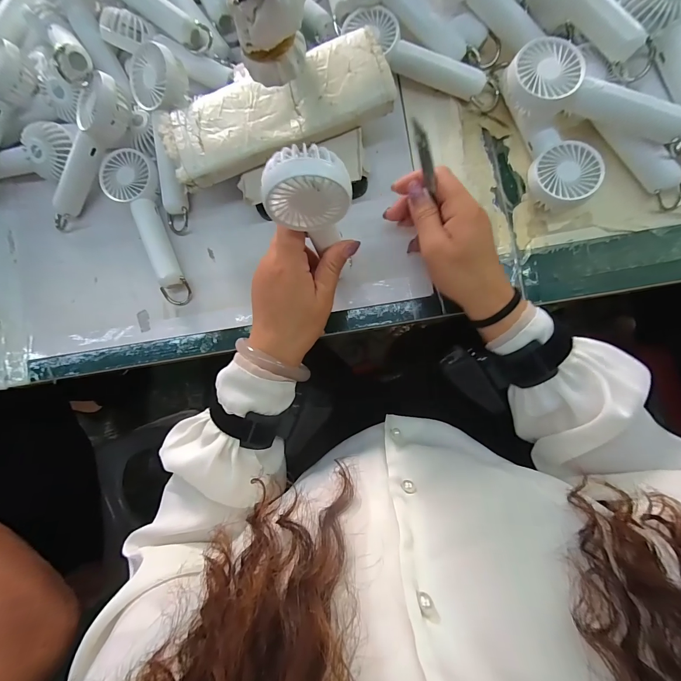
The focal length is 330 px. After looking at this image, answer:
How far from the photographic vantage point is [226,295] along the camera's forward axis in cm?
35.2

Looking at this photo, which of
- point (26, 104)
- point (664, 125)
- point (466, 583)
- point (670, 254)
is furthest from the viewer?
point (26, 104)

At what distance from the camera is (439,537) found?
19.7 centimetres

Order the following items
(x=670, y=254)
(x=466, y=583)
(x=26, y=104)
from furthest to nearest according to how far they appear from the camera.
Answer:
(x=26, y=104) → (x=670, y=254) → (x=466, y=583)

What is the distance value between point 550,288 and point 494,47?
244 millimetres

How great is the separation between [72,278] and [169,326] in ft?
0.431

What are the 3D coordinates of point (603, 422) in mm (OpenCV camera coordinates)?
(199, 62, 251)

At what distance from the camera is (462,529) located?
0.654 feet

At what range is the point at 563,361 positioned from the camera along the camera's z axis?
0.875ft

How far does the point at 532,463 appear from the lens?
1.078 ft

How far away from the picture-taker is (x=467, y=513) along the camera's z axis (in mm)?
207

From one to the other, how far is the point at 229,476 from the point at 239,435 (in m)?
0.034

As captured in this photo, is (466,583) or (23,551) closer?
(466,583)

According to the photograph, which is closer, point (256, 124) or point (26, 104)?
point (256, 124)

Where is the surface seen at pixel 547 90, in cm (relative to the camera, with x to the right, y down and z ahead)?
(16.7, -20.2, 26.8)

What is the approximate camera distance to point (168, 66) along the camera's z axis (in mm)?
306

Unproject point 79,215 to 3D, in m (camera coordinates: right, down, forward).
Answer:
(-0.296, -0.142, 0.376)

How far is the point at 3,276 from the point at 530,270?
0.570m

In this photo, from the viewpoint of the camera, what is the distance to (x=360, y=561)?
194mm

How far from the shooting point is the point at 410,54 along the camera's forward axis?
0.319 metres

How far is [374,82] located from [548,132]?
6.33 inches

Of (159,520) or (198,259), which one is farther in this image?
(198,259)

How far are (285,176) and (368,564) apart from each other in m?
0.234
